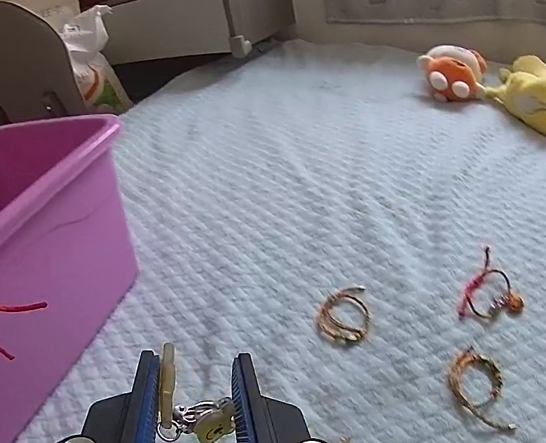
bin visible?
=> Yes
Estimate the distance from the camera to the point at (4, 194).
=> 48.6 cm
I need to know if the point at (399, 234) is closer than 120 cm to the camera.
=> Yes
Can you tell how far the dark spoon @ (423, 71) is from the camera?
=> Dark spoon not found
